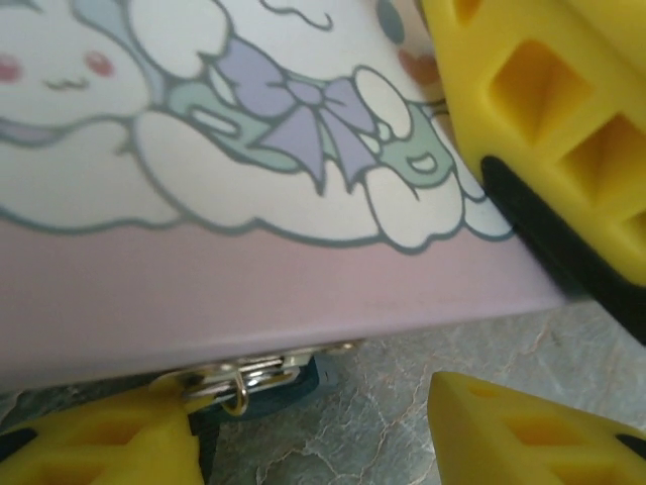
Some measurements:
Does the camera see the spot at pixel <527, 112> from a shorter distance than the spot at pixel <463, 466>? yes
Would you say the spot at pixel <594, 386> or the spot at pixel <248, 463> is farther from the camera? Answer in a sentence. The farther one is the spot at pixel <594, 386>.
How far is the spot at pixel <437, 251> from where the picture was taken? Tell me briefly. Roughly 48 mm.
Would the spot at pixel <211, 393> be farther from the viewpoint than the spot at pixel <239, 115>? yes
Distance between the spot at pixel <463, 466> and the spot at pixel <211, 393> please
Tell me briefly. About 50 mm, straight-line.
